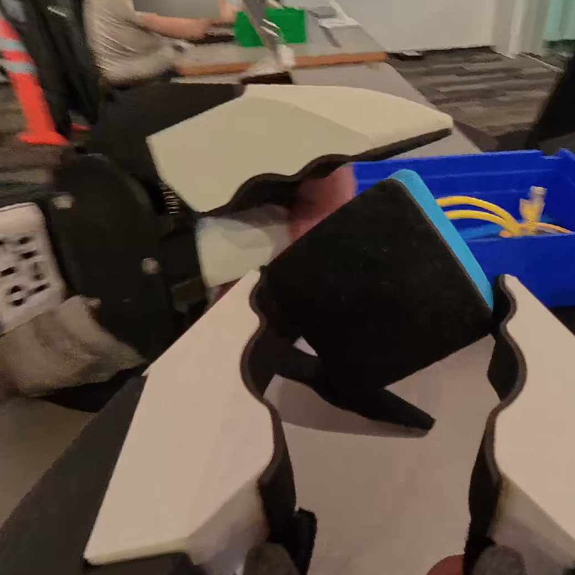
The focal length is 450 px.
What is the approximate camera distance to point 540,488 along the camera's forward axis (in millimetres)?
60

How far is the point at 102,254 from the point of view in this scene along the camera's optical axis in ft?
0.60

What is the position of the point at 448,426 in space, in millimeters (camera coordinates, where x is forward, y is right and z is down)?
(354, 138, 119)

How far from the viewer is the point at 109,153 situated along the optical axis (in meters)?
0.17

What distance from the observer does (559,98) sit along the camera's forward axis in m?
0.99

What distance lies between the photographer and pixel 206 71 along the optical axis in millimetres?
1737

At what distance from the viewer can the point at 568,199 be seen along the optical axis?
1.691 feet

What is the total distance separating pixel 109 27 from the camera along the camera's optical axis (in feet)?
6.45

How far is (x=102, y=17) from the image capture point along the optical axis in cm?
193.3

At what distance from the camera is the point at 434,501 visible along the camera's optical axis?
0.31 meters
